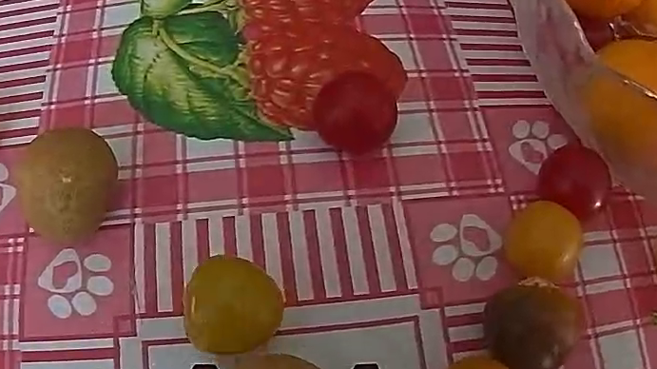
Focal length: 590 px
Query: Before I do anything, I need to know how wide the red tomato at <352, 111> is.
1) 21 mm
2) 131 mm
3) 71 mm
4) 38 mm
Result: 1) 21 mm
Query: Tell me the distance from the camera to the red tomato at <352, 111>.
1) 140 mm
2) 91 mm
Result: 1) 140 mm
